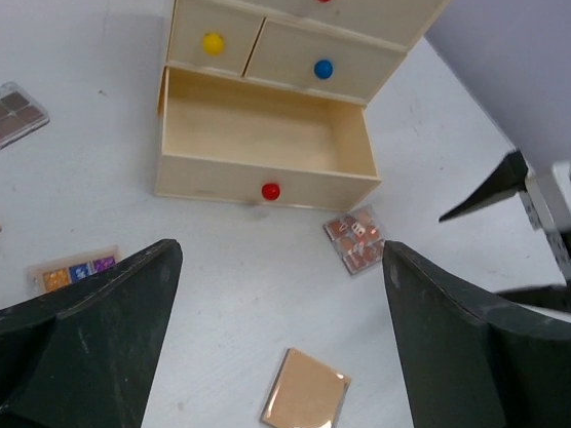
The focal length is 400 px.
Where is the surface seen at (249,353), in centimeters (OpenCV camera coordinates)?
(-3.3, 12.8, 37.2)

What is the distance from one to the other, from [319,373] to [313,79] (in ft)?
0.968

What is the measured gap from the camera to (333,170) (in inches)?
19.84

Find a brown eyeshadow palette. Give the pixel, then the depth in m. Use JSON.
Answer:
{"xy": [4, 119], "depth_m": 0.383}

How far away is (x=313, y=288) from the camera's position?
0.425 meters

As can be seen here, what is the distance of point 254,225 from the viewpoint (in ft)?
1.424

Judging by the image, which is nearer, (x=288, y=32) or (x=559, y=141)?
(x=288, y=32)

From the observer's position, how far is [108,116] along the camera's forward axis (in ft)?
1.408

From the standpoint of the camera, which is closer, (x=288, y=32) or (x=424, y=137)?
(x=288, y=32)

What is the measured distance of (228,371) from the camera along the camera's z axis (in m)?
0.359

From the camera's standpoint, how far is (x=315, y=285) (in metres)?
0.427

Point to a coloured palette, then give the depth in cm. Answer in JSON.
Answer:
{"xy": [73, 271], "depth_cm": 34.8}

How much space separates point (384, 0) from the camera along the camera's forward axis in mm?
345

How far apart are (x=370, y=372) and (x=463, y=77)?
24.43 inches

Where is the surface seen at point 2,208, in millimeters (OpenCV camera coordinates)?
(-246, -4, 352)

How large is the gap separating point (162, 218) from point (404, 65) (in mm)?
494

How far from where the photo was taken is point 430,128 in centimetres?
62.2

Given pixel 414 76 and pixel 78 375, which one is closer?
pixel 78 375

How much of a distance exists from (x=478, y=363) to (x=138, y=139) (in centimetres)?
41.9
